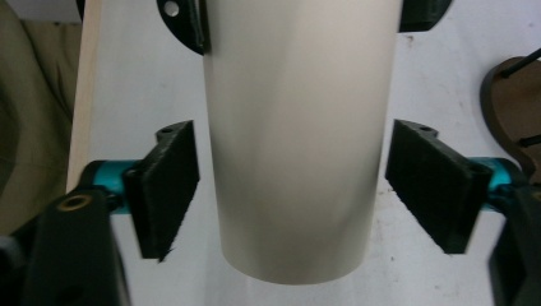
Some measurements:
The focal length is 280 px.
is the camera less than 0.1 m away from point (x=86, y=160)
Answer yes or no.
No.
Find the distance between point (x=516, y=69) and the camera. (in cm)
It's roughly 23.6 cm from the lens.
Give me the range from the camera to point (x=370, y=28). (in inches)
Approximately 2.4 in.
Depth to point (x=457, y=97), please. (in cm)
Close to 24.5 cm.
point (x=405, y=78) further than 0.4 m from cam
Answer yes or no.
No.
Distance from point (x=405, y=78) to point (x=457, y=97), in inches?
Around 2.1 in.
